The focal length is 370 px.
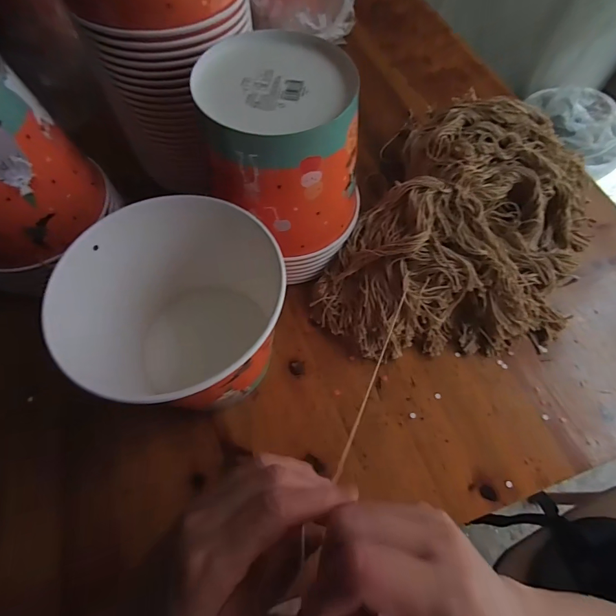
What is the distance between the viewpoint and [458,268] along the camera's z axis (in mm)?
352

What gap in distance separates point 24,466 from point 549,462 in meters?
0.481

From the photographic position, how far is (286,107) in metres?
0.283

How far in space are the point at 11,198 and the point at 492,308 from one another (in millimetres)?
441

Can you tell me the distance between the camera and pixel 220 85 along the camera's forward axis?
28.8cm

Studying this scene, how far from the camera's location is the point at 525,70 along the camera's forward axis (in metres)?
1.012

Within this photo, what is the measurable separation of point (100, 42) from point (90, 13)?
0.073 feet

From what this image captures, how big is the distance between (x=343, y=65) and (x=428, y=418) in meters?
0.323

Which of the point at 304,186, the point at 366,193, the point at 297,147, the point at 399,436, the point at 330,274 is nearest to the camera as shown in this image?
the point at 297,147

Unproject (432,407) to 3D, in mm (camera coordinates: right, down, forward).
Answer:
(122, 98, 359)

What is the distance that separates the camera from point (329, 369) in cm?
37.5

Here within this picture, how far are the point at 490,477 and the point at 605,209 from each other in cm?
37.3

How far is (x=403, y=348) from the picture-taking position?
379 mm

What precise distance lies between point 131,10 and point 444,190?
321 mm

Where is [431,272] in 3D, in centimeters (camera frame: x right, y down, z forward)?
(11.9, -3.4, 35.3)

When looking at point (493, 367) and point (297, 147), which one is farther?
point (493, 367)

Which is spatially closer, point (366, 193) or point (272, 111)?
point (272, 111)

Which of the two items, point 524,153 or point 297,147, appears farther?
point 524,153

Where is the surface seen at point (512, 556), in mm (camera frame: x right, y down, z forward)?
(307, 373, 550)

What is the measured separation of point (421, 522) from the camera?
0.545 feet

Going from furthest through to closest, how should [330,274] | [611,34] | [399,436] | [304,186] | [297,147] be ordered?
1. [611,34]
2. [330,274]
3. [399,436]
4. [304,186]
5. [297,147]

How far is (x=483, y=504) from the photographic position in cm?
32.3

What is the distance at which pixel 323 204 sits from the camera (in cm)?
32.8
